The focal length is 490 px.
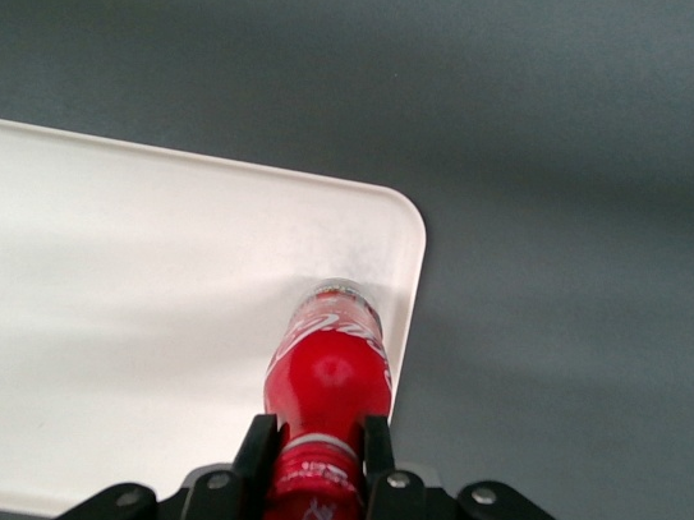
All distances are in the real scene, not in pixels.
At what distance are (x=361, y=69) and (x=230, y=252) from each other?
0.147m

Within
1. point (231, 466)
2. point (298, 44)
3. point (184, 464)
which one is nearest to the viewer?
point (231, 466)

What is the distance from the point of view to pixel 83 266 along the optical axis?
33.0 cm

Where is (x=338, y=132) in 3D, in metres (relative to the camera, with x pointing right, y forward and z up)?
(-0.006, 0.326, 0.084)

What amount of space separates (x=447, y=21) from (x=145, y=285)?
265 mm

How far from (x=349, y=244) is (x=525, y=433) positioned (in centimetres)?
19.0

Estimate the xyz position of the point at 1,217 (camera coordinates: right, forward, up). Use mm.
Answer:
(-230, 324, 28)

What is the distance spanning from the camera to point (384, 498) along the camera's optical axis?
100mm

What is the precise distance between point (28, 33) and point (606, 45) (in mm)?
373

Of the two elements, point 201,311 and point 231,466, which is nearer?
point 231,466

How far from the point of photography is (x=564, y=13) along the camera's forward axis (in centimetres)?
32.3

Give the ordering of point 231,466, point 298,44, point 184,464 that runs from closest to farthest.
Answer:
1. point 231,466
2. point 298,44
3. point 184,464

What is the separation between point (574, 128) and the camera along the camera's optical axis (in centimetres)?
33.1

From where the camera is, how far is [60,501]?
1.141 ft

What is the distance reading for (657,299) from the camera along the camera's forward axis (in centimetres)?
34.7

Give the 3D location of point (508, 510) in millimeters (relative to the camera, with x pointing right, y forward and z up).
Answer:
(32, 95, -49)

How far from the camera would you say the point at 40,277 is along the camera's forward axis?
0.330m

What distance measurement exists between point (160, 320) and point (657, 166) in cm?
35.6

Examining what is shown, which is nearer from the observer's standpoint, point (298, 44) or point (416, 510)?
point (416, 510)

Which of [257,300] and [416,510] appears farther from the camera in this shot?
[257,300]

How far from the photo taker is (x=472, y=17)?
32.1cm

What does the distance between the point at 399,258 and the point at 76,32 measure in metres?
0.254

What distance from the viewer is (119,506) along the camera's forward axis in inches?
3.86
